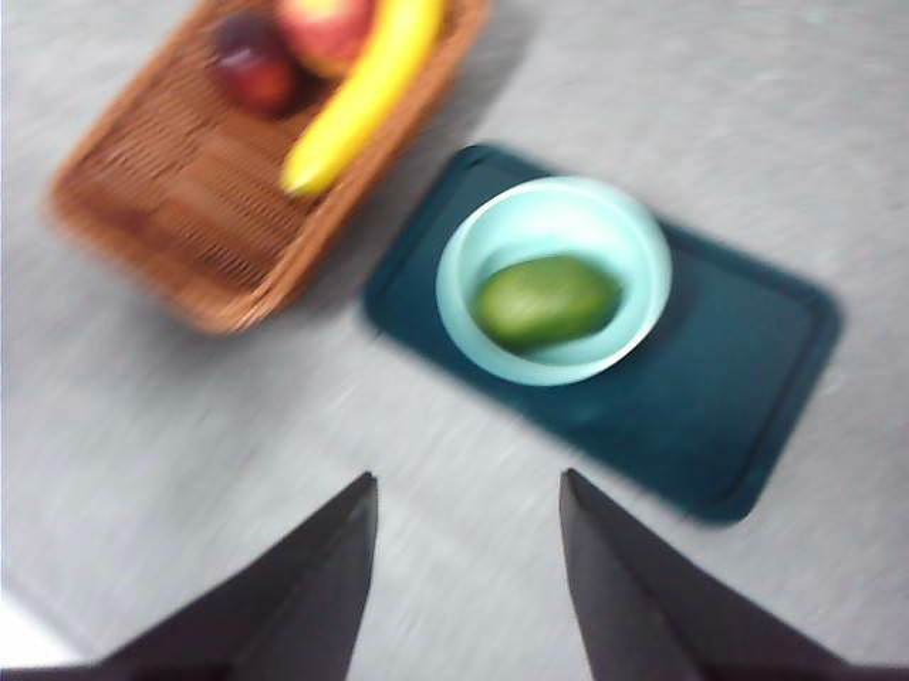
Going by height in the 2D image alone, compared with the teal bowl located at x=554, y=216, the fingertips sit lower.
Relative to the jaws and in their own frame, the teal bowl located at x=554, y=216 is 5cm to the right, 0cm up and 27cm forward.
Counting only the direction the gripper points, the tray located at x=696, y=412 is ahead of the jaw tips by 22cm.
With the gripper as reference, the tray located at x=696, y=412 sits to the right.
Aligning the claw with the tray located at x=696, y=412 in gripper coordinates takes 13cm to the right and 10cm down.
